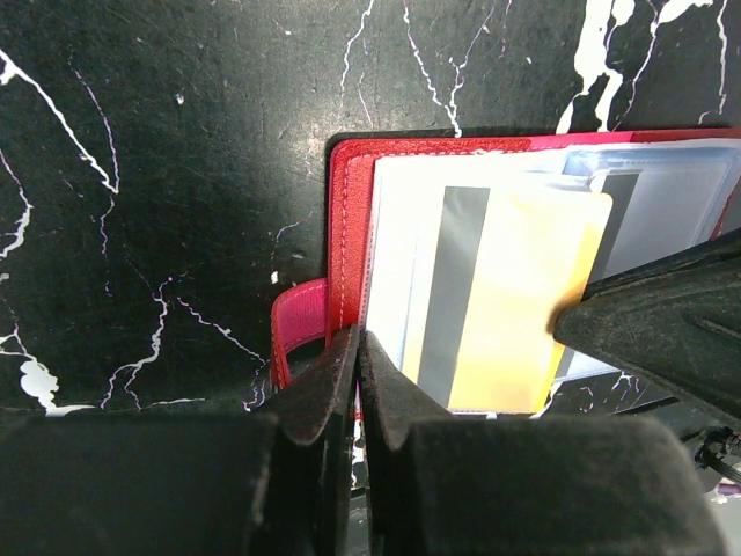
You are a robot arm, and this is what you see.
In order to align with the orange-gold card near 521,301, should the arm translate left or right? right
